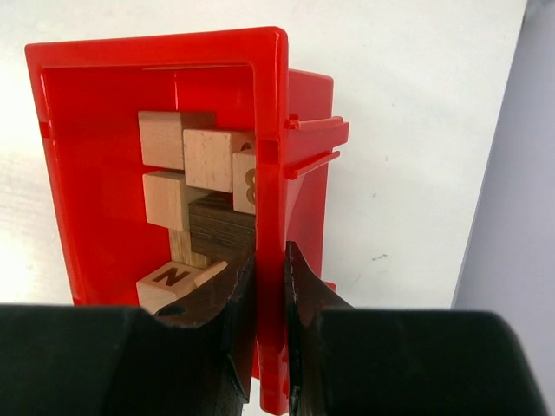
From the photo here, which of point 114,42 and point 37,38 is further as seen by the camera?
point 37,38

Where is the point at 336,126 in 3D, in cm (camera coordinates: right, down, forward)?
(2.5, -3.8, 16.3)

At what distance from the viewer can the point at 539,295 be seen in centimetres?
36.5

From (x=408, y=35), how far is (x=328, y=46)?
10.1 cm

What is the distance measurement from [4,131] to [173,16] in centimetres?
14.4

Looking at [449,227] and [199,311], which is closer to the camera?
[199,311]

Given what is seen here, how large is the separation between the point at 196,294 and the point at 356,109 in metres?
0.286

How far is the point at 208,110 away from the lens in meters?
0.192

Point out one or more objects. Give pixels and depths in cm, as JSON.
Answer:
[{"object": "red plastic bin", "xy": [87, 174], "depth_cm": 16.4}]

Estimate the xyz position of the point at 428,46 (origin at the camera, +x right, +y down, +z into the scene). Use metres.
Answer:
(0.156, -0.173, 0.364)

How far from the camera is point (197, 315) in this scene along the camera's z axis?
7.1cm

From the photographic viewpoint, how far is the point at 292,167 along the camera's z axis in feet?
0.384

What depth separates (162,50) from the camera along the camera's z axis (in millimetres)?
112

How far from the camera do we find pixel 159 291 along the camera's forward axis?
7.44 inches

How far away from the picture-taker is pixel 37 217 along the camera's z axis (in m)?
0.235

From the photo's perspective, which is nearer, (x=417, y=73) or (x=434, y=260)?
(x=417, y=73)

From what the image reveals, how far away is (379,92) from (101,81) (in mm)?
263

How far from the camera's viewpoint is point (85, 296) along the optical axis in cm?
17.4
